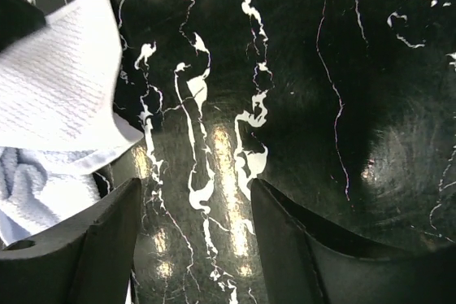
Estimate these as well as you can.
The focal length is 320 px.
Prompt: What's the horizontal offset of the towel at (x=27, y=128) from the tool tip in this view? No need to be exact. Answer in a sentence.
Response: With respect to the gripper tips, the lateral displacement of the towel is 129mm to the left.

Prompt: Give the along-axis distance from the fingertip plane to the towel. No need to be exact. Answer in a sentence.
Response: Moving straight along its axis, the tool tip reaches the level of the towel after 84mm.

